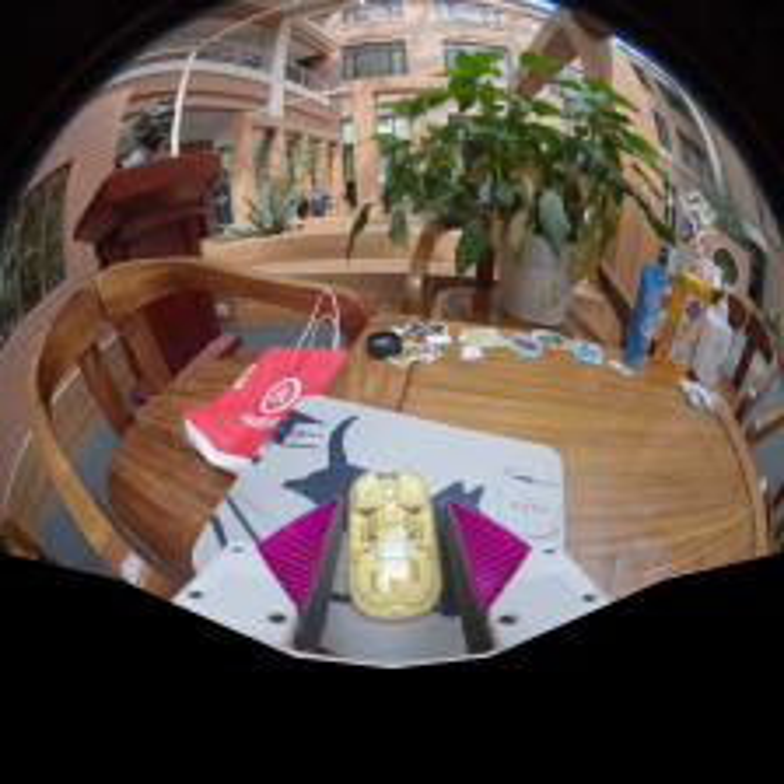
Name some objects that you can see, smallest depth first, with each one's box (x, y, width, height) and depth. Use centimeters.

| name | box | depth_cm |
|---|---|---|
| yellow toy car | [346, 472, 95, 148] | 16.2 |
| black computer mouse | [368, 332, 34, 25] | 36.7 |
| sticker | [574, 340, 28, 24] | 39.1 |
| sticker | [508, 332, 34, 25] | 40.7 |
| sticker | [532, 329, 38, 21] | 41.2 |
| red paper bag | [186, 298, 160, 174] | 46.1 |
| wooden chair | [98, 259, 270, 137] | 60.6 |

